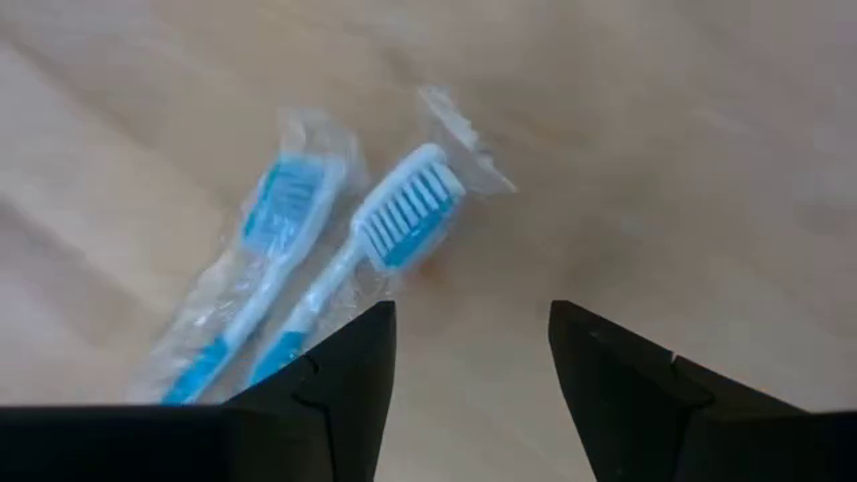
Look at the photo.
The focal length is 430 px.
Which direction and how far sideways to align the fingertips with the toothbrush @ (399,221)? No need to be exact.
Left by 2 cm.
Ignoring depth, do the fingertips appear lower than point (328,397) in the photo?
No.
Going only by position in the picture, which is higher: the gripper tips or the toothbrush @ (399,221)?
The toothbrush @ (399,221).
